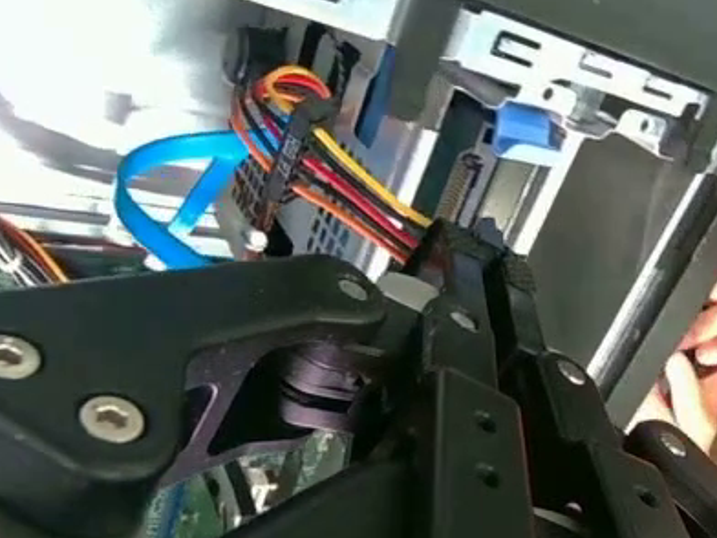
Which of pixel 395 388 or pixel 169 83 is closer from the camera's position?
pixel 395 388

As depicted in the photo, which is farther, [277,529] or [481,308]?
[481,308]

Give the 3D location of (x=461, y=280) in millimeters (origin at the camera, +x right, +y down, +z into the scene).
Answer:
(19, 2, 135)

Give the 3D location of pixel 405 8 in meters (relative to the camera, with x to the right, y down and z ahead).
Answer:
(0.009, -0.050, 0.141)

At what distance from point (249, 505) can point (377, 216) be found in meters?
0.22

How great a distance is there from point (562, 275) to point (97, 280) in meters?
0.20

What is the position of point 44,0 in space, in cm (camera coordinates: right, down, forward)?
(-11.0, -9.4, 27.1)

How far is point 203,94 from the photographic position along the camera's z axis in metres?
0.31

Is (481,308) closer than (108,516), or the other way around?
(108,516)

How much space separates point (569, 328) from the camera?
0.806 ft

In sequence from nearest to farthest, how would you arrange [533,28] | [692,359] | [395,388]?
[395,388]
[533,28]
[692,359]

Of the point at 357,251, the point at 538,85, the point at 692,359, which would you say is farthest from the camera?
the point at 692,359

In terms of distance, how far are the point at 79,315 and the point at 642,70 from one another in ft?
0.46

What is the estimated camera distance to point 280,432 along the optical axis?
10.8cm

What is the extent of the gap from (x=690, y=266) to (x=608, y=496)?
0.14m

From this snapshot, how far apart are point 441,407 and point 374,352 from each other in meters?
0.03

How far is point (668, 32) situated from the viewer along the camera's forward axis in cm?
16.1

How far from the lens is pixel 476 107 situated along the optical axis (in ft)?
0.60

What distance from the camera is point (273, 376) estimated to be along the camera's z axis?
0.359ft

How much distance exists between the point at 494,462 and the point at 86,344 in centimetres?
4.6

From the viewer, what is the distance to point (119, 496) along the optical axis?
0.07 meters

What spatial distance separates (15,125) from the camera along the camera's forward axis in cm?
28.8

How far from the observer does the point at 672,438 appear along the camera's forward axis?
0.377ft
